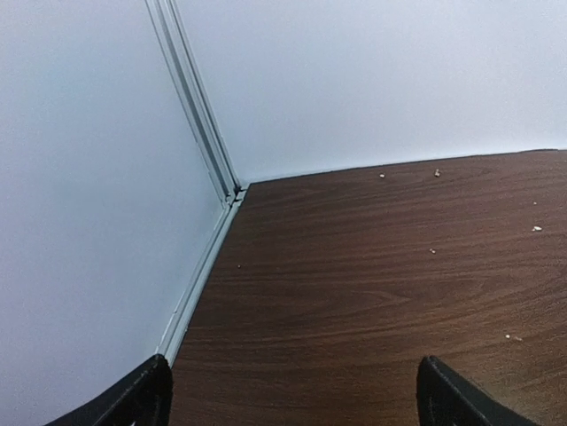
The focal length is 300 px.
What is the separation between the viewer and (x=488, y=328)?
0.184m

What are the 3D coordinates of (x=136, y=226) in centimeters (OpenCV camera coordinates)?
(-16.2, 0.5, 28.6)

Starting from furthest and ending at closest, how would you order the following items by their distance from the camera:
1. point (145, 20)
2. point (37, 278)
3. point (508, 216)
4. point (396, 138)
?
1. point (396, 138)
2. point (145, 20)
3. point (508, 216)
4. point (37, 278)

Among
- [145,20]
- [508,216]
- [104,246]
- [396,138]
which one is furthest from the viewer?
[396,138]

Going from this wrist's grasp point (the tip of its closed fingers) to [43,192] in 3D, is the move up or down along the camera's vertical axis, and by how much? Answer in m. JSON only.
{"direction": "up", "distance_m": 0.076}

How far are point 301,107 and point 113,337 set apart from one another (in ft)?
1.244

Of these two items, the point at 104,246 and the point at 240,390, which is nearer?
the point at 240,390

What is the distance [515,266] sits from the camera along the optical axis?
21.8 centimetres

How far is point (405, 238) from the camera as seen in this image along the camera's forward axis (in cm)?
28.9

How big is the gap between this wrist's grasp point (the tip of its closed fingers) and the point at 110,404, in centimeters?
6.0

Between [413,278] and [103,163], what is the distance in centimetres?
31.1

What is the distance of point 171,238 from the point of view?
33.9 cm

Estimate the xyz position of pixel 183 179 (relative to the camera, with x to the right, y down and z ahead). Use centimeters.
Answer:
(-14.5, -5.7, 38.3)

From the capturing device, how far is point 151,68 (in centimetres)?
32.4

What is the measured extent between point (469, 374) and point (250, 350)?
0.560 ft

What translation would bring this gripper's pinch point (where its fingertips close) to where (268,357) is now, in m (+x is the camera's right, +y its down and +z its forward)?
(-0.019, 0.055, 0.127)

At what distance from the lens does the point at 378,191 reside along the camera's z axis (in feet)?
1.204

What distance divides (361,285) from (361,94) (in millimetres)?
276

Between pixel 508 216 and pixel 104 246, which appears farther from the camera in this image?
pixel 508 216

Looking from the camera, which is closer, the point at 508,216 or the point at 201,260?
the point at 508,216

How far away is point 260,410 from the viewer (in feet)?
0.604

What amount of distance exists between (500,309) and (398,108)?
30.9cm

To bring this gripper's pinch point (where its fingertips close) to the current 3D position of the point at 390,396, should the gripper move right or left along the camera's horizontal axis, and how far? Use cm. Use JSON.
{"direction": "right", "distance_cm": 6.6}

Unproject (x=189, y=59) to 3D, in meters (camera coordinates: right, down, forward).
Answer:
(-0.152, -0.241, 0.383)

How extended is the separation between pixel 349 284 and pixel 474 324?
0.115 m

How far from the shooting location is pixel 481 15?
0.931 feet

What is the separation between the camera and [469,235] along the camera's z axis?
0.870 feet
